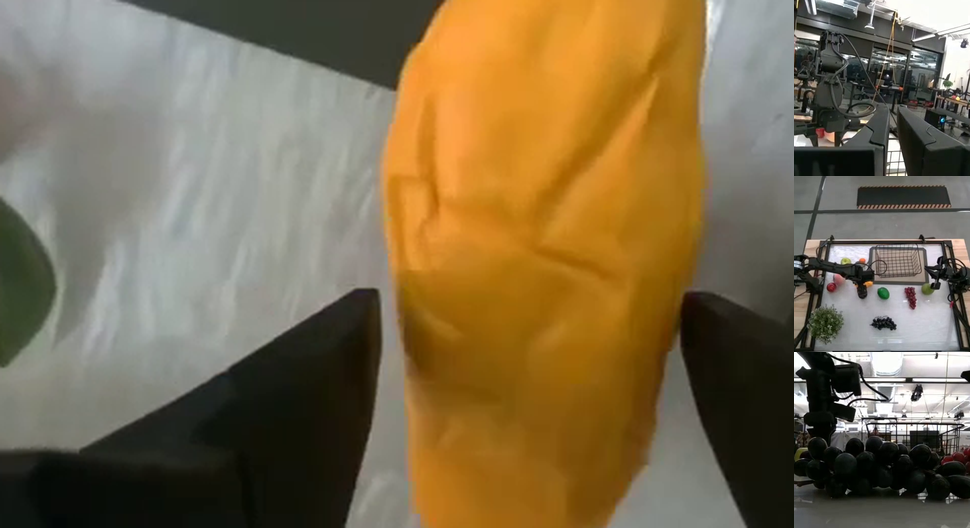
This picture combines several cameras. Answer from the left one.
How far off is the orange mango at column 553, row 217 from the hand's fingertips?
3 cm
